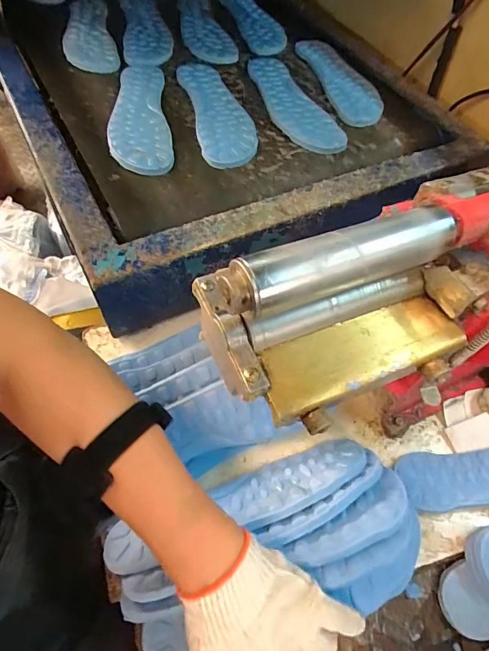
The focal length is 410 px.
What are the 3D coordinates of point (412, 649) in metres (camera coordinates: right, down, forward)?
(0.152, 0.294, 0.372)

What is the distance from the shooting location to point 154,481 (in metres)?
0.280

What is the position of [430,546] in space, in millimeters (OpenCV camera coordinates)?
(184, 218, 405)

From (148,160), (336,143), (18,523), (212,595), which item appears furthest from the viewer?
(336,143)

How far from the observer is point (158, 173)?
0.515 metres

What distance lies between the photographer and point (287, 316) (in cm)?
28.9

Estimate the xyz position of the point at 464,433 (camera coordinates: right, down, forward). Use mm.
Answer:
(249, 122, 465)

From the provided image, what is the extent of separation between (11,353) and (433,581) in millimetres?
434

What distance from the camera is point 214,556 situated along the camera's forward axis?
0.273 meters

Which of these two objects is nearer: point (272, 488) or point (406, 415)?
point (272, 488)

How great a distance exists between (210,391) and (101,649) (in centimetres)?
23.4

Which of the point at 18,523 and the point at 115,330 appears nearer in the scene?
the point at 18,523

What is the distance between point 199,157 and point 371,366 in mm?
392

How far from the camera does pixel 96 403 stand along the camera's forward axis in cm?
27.6

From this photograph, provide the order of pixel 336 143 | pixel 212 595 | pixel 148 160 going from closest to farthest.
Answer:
pixel 212 595
pixel 148 160
pixel 336 143

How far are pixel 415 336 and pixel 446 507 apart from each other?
0.719 ft

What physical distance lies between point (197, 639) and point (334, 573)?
0.386 ft

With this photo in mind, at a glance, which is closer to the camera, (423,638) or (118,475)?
(118,475)

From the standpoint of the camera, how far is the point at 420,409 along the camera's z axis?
468mm

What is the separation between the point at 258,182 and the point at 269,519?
0.395 m

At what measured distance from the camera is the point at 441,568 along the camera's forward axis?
1.350 ft

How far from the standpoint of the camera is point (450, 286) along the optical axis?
302 millimetres

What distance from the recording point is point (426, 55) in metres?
0.666
